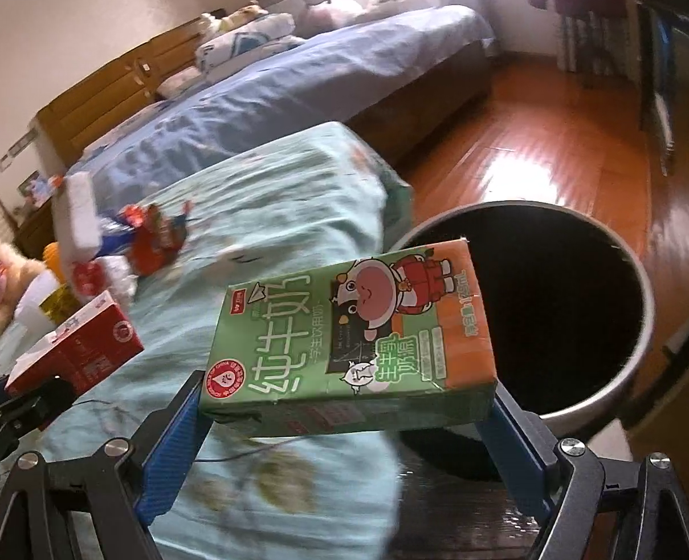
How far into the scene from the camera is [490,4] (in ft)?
5.71

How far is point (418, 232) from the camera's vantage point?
11.22 inches

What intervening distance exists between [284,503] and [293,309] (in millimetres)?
92

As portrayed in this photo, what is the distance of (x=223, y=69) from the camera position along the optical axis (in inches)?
62.85

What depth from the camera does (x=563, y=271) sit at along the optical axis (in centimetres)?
26.7

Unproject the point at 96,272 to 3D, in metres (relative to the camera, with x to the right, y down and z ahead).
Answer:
(-0.218, -0.007, 0.253)

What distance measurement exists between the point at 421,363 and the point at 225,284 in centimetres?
20.8

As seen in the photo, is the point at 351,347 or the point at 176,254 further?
the point at 176,254

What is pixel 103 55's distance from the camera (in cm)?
174.7

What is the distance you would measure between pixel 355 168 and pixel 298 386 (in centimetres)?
31.6

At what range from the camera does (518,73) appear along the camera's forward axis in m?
1.76

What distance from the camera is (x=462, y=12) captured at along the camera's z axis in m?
1.22

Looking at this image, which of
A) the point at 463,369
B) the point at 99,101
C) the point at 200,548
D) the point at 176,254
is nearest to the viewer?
the point at 463,369

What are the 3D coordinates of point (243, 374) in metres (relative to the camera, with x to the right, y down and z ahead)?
(-0.029, 0.028, 0.097)

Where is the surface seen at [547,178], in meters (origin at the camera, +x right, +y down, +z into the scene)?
(0.669, -0.332, 0.986)

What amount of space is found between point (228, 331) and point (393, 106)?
1.14 meters

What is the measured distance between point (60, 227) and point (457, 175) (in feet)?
3.77

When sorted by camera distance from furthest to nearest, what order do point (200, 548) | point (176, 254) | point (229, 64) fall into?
1. point (229, 64)
2. point (176, 254)
3. point (200, 548)

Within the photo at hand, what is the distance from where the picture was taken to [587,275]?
24.2 centimetres

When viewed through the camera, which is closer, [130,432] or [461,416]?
[461,416]

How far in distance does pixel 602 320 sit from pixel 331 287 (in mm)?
245

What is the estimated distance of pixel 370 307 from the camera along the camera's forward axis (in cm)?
9.8

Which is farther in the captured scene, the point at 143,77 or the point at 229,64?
the point at 143,77
